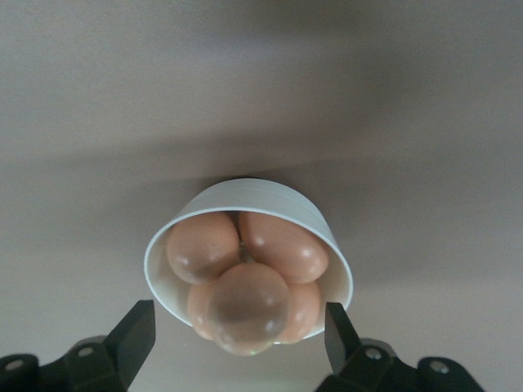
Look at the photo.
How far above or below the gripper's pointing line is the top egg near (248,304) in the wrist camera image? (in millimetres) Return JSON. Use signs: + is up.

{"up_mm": 9}

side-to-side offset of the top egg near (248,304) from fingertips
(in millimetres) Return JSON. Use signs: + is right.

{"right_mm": 3}

